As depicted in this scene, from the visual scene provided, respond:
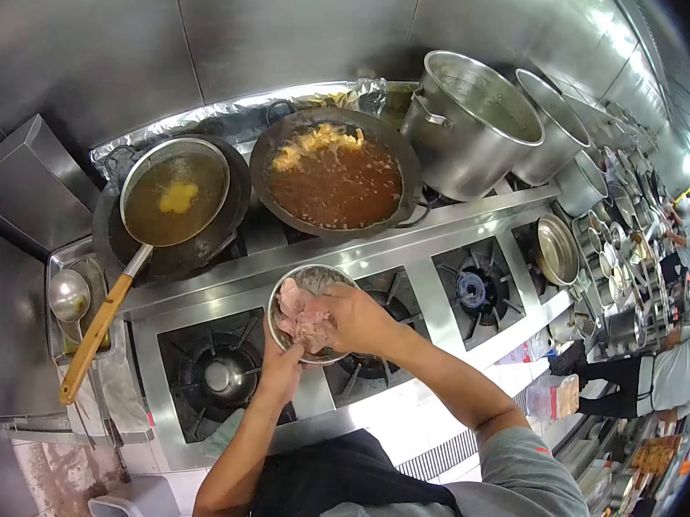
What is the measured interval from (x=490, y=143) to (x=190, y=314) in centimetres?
90.4

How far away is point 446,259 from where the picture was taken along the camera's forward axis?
0.843 metres

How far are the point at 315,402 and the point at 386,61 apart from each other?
0.993 m

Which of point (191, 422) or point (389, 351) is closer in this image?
point (389, 351)

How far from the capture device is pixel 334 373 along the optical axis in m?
0.664

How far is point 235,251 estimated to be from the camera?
2.033ft

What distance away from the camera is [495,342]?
30.57 inches

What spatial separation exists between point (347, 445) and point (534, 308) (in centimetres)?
79.1

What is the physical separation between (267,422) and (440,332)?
0.559 m

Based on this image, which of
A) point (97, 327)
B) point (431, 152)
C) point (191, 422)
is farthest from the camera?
point (431, 152)

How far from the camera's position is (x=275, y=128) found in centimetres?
66.9

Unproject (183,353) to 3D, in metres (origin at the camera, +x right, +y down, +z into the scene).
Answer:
(-0.410, 0.247, 0.612)

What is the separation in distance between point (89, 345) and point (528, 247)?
4.281ft

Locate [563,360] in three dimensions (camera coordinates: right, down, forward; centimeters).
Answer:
(182.2, 77.9, 166.2)

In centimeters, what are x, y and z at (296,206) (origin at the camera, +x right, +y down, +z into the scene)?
(-10.6, -11.6, 61.2)

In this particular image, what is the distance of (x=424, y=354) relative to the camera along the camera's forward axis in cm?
35.6

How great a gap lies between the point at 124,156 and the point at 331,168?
0.564 m

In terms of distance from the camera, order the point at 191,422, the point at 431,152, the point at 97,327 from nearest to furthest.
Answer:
the point at 97,327 → the point at 191,422 → the point at 431,152

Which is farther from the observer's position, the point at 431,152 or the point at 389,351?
the point at 431,152

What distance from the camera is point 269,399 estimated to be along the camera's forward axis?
355mm

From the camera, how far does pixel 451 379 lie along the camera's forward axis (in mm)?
344

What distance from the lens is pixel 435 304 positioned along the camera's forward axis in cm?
78.1
